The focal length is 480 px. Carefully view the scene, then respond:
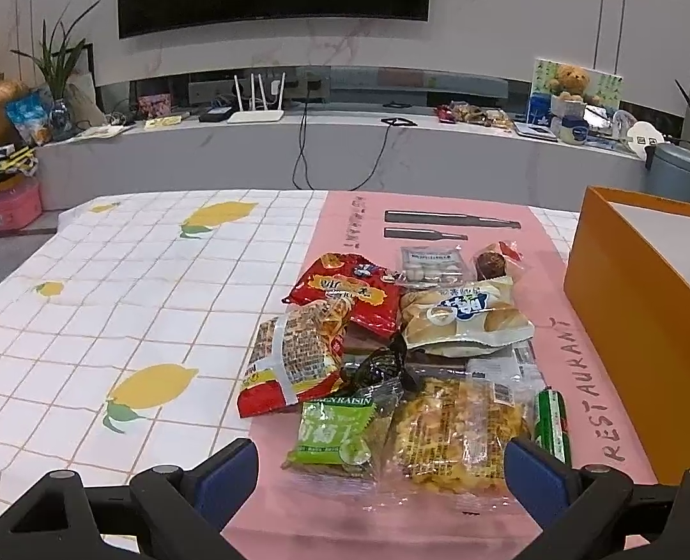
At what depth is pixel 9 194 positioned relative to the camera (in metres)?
1.572

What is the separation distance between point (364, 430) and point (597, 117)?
69.74 inches

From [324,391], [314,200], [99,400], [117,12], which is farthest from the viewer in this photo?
[117,12]

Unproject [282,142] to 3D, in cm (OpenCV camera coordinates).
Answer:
(-21.7, -47.5, 159.5)

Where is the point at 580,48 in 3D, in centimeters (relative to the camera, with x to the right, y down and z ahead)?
(88.3, -92.8, 154.1)

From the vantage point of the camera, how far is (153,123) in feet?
5.529

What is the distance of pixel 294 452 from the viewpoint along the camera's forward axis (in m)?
0.250

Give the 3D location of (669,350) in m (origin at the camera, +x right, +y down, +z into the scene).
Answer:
(0.209, 0.041, 0.255)

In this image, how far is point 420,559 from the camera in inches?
8.37

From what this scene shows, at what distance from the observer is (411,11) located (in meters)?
1.476

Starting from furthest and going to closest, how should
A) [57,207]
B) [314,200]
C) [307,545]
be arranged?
[57,207] > [314,200] > [307,545]

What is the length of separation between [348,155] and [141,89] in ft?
3.250

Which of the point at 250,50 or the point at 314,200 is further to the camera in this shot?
the point at 250,50

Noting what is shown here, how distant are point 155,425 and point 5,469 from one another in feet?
0.398

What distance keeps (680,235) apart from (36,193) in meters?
2.128

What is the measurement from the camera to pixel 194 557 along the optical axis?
0.207ft

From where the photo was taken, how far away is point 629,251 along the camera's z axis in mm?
317

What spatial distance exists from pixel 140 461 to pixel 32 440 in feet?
0.314

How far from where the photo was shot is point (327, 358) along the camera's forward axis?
0.282 meters

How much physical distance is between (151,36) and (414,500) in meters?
1.979

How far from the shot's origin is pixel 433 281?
41.0 cm

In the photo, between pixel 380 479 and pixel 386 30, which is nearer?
pixel 380 479

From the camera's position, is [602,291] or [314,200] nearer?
[602,291]
